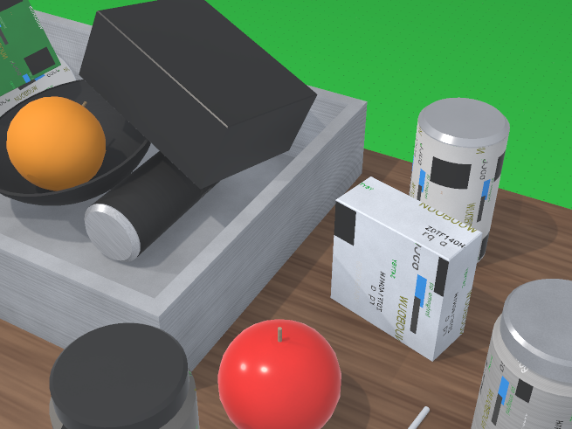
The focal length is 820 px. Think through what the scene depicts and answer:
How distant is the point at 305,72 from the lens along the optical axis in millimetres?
2212

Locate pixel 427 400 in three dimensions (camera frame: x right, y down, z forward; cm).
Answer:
(9.3, 12.3, 54.4)

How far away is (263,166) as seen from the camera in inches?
29.70

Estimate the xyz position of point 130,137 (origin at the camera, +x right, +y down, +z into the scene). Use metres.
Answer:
(-0.135, -0.067, 0.714)

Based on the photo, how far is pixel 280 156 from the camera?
2.517ft

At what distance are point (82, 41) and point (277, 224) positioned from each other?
13.39 inches

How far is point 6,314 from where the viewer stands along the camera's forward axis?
23.36 inches

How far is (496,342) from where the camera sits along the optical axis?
433mm

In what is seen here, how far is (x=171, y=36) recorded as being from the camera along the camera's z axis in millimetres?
644

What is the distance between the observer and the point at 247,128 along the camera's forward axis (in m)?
0.61

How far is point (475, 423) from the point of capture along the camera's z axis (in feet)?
1.56

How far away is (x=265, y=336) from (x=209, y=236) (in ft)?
0.64

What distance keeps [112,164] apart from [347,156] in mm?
200

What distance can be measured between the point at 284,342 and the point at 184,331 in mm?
80

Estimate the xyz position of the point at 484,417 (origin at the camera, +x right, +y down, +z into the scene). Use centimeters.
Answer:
(11.0, 11.3, 45.8)

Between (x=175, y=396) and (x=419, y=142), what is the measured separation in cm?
29.4

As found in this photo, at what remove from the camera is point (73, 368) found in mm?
397
